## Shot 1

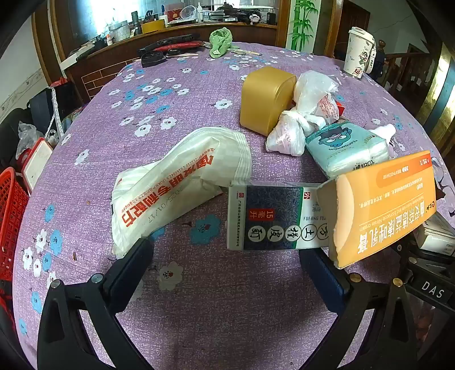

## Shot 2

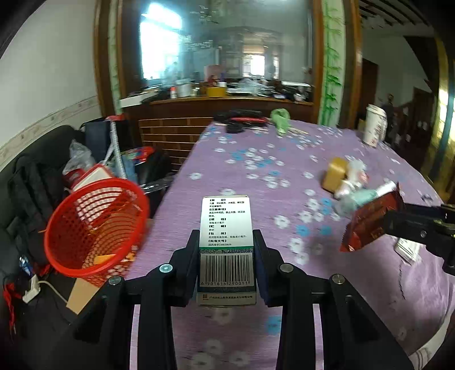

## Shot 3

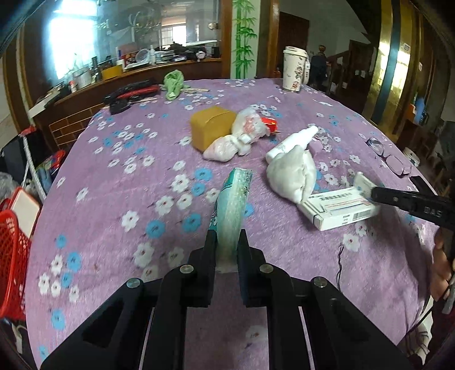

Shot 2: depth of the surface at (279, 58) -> The surface at (279, 58) sits 804 mm from the camera.
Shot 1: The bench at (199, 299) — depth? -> Seen from the camera, the bench at (199, 299) lies at a depth of 94 mm.
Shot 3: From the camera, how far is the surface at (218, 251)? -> The distance from the camera to the surface at (218, 251) is 110 mm.
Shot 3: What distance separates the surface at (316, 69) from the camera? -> The range from the camera to the surface at (316, 69) is 2137 mm.
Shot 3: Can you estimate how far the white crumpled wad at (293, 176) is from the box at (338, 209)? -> As the crow flies, the box at (338, 209) to the white crumpled wad at (293, 176) is 64 mm.
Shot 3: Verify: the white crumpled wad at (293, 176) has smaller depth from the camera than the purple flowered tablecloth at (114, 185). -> Yes
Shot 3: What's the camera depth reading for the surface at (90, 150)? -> The estimated depth of the surface at (90, 150) from the camera is 276 mm.
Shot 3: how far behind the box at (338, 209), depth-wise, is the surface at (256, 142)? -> Taking the box at (338, 209) as the reference, the surface at (256, 142) is farther away by 129 mm.
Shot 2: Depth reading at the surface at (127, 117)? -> The depth of the surface at (127, 117) is 1021 mm.
